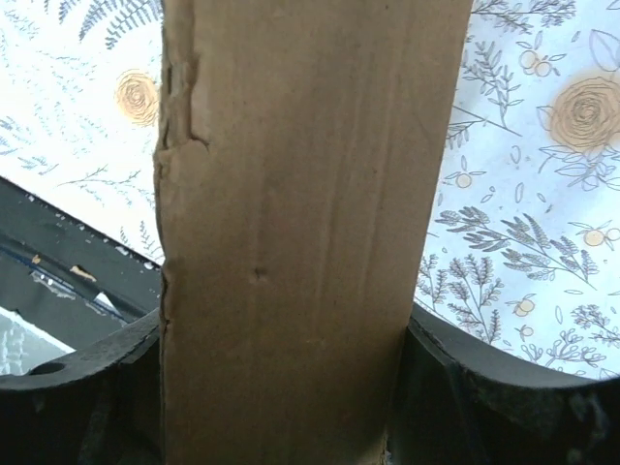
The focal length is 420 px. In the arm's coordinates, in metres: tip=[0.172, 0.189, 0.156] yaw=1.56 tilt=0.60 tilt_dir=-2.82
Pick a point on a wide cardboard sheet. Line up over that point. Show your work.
Wide cardboard sheet: pixel (308, 89)
Spot straight below the gripper: (288, 288)
Error right in the image ≈ 0.017 m
Error up in the image ≈ 0.065 m
Image right, in the arm's axes = (cos(yaw), sin(yaw)) = (cos(1.56), sin(1.56)) = (0.011, 1.000)
Image up, in the arm's axes = (-sin(yaw), cos(yaw)) = (-1.000, 0.011)
Move = error right * image right + error up * image up = 0.017 * (0.011, 1.000) + 0.065 * (-1.000, 0.011) = (-0.065, 0.018) m
New position = tip + move = (0.172, 0.189) + (-0.065, 0.018) = (0.107, 0.207) m
Distance to move = sqrt((-0.065)^2 + 0.018^2) = 0.067 m
Lined up already (within 0.02 m)? 0.067 >= 0.02, so no
